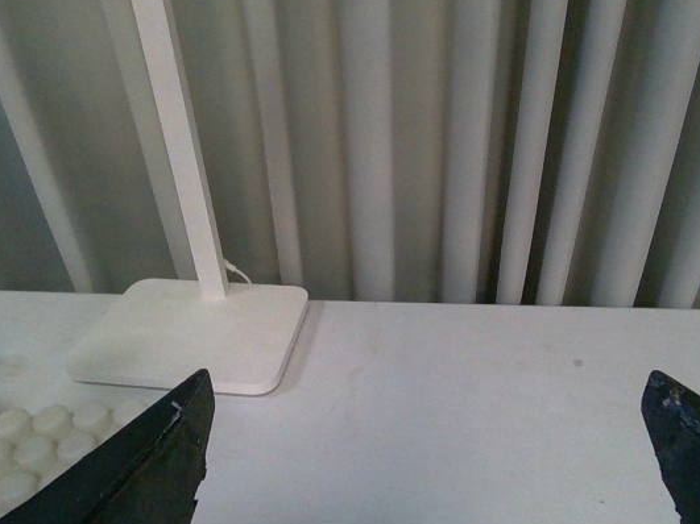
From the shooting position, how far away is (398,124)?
540 mm

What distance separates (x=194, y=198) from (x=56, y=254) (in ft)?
0.969

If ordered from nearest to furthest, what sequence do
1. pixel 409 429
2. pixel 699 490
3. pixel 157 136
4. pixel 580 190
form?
pixel 699 490, pixel 409 429, pixel 580 190, pixel 157 136

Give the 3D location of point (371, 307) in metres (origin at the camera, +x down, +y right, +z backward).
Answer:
(0.051, 0.024, -0.589)

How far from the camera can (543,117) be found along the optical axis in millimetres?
484

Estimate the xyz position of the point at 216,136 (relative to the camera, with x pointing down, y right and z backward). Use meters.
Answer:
(-0.140, -0.147, -0.589)

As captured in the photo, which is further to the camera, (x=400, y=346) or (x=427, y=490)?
(x=400, y=346)

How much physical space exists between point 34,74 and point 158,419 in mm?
609

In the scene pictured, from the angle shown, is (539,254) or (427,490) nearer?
(427,490)

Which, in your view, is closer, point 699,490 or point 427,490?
point 699,490

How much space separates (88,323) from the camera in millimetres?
580

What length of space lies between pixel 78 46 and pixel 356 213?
0.335 meters

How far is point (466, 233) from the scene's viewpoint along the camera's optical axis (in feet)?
1.884

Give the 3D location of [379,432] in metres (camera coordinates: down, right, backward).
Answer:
(0.140, 0.024, -0.430)

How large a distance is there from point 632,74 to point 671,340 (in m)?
0.266

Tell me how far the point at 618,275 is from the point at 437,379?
24.7 centimetres

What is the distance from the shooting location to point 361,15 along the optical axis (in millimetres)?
483

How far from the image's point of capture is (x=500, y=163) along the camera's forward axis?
55.2 centimetres

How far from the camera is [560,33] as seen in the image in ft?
1.456

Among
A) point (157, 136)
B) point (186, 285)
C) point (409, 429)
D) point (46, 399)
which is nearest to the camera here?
point (409, 429)

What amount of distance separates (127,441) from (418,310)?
1.687ft

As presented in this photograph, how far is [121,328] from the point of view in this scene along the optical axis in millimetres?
539

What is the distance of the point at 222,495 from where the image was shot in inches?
15.20
